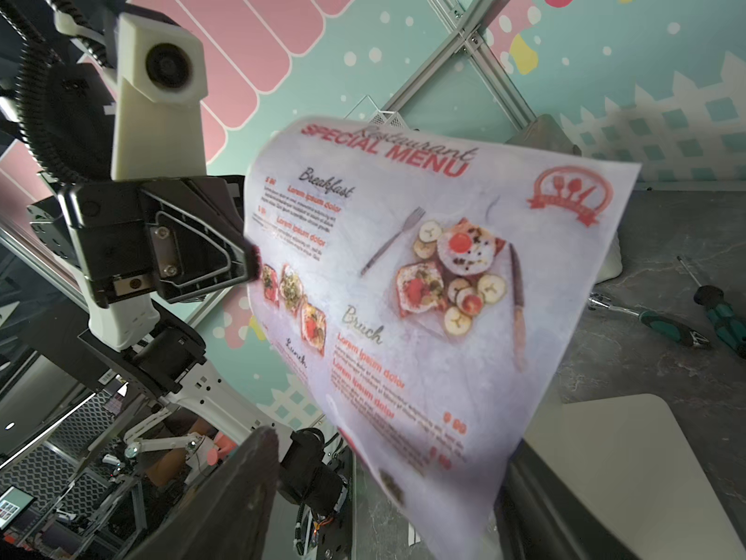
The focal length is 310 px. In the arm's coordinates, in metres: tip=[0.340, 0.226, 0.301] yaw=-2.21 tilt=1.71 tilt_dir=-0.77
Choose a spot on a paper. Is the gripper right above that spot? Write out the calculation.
Paper: at (426, 300)
Spot straight below the gripper: below the image
Offset right in the image: about 0.037 m
Offset up in the image: about 0.005 m
Image right, in the arm's axes = (cos(yaw), sin(yaw)) = (cos(-2.21), sin(-2.21)) = (-0.597, -0.803)
Image up, in the arm's axes = (-sin(yaw), cos(yaw)) = (0.803, -0.597)
Move = offset right * image right + offset up * image up = 0.037 * (-0.597, -0.803) + 0.005 * (0.803, -0.597) = (-0.018, -0.033) m
Target = tip + move = (0.340, 0.226) + (-0.018, -0.033) = (0.322, 0.193) m
Distance to move = sqrt((-0.018)^2 + (-0.033)^2) = 0.038 m
Lined up (within 0.02 m)? 0.038 >= 0.02, so no
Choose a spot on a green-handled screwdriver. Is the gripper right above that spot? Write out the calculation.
Green-handled screwdriver: at (727, 320)
Spot straight below the gripper: below the image
Offset right in the image: about 0.215 m
Offset up in the image: about 0.201 m
Image right, in the arm's axes = (cos(yaw), sin(yaw)) = (cos(-2.21), sin(-2.21)) = (-0.597, -0.803)
Image up, in the arm's axes = (-sin(yaw), cos(yaw)) = (0.803, -0.597)
Move = offset right * image right + offset up * image up = 0.215 * (-0.597, -0.803) + 0.201 * (0.803, -0.597) = (0.033, -0.293) m
Target = tip + move = (0.340, 0.226) + (0.033, -0.293) = (0.373, -0.067) m
Distance to move = sqrt(0.033^2 + (-0.293)^2) = 0.295 m
Lined up (within 0.02 m)? 0.295 >= 0.02, so no
